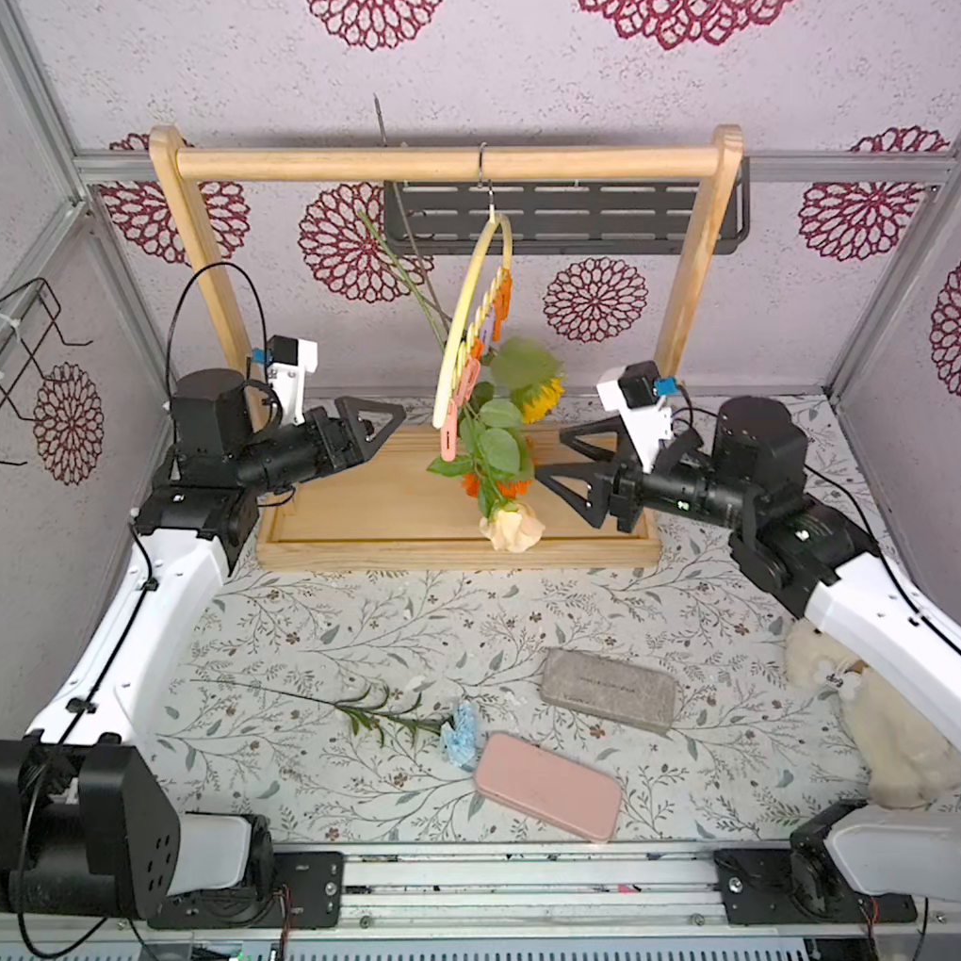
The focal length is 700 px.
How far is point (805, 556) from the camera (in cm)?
53.2
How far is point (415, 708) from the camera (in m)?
0.862
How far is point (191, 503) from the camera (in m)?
0.578
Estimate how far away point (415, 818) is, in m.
0.805
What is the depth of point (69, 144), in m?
0.918
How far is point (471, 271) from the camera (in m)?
0.643
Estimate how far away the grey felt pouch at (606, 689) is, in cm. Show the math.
Edges: (534, 675), (677, 703)
Physical span ≈ 17.8 cm
Apparent span = √((677 - 534)² + (703 - 675)²) = 146 px
Distance from the camera = focal length · physical span / apparent span = 700 · 17.8 / 146 = 85.3 cm
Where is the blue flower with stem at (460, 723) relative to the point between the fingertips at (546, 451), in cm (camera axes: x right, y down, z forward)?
-8.8, 31.7, 13.3
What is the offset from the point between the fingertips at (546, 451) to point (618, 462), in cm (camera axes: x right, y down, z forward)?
5.6, 1.0, -7.1
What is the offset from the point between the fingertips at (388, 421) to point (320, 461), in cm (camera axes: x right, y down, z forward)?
-5.8, 4.3, -7.1
